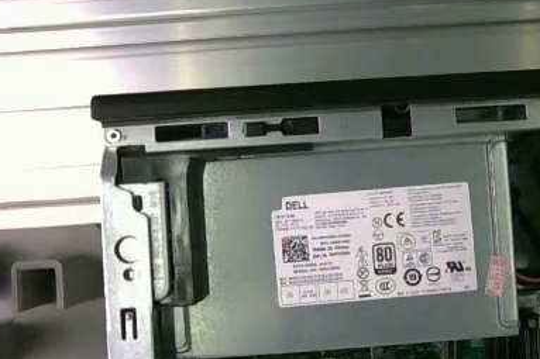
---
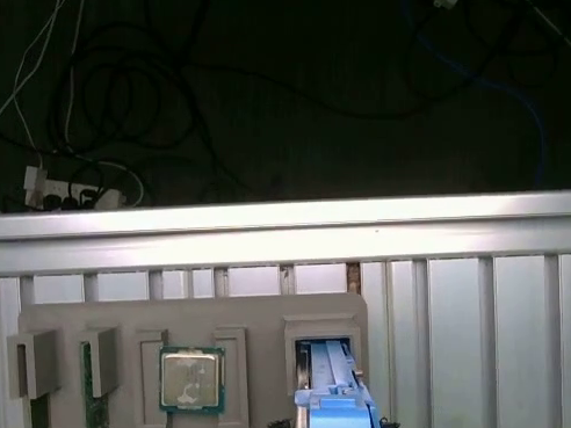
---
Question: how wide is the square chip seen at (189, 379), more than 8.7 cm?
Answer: no

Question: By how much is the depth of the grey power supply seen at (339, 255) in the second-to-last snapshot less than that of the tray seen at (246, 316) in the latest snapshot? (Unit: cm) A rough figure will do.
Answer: 5 cm

